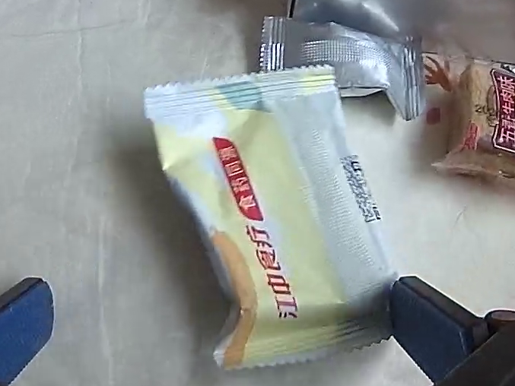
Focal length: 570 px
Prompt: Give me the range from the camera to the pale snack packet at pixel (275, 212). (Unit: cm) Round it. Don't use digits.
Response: Fifteen centimetres

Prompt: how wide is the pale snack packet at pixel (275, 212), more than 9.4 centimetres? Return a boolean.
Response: False

